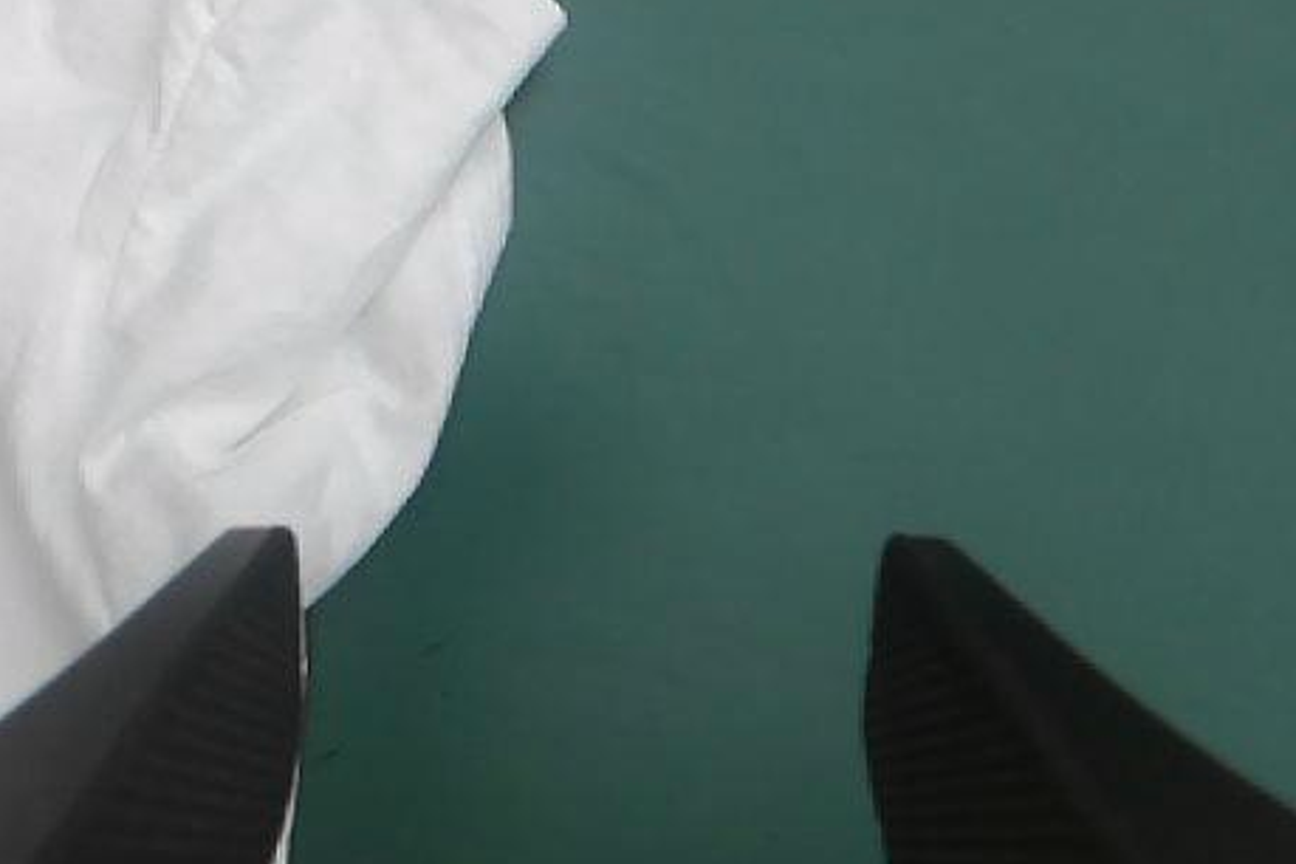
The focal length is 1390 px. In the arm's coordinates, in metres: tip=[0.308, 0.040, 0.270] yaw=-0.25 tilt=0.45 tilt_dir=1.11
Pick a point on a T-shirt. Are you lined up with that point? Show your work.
T-shirt: pixel (15, 218)
Going straight down, the gripper lands at: (487, 473)
Offset right in the picture ~ -0.100 m
Offset up in the picture ~ 0.053 m
Picture right, in the arm's axes = (cos(yaw), sin(yaw)) = (cos(-0.25), sin(-0.25)) = (0.969, -0.247)
Picture up, in the arm's axes = (-sin(yaw), cos(yaw)) = (0.247, 0.969)
Move = offset right * picture right + offset up * picture up = -0.100 * (0.969, -0.247) + 0.053 * (0.247, 0.969) = (-0.084, 0.076) m
New position = tip + move = (0.308, 0.040) + (-0.084, 0.076) = (0.224, 0.116) m
Distance to move = sqrt((-0.084)**2 + 0.076**2) = 0.113 m
Lined up (within 0.02 m)? 0.113 >= 0.02, so no
